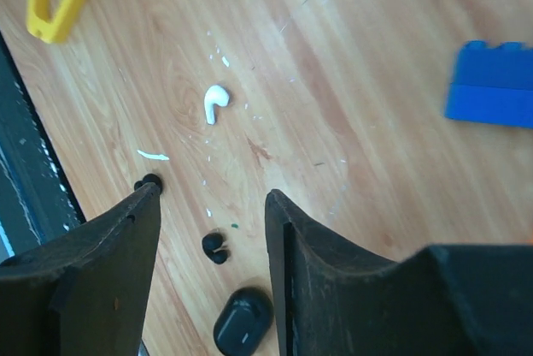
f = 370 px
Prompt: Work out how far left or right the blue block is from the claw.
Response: Right: 0.158 m.

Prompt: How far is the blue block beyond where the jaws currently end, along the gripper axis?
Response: 0.058 m.

